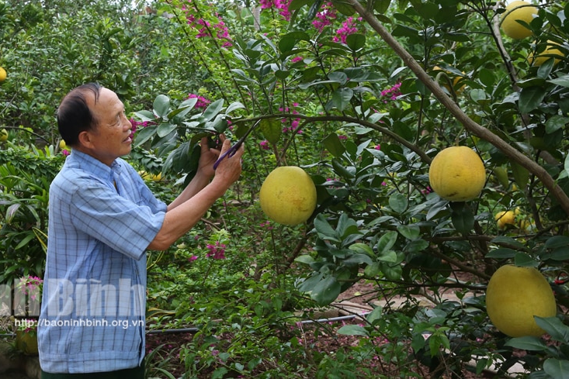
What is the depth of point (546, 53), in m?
1.644
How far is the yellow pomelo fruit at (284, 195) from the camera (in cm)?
148.1
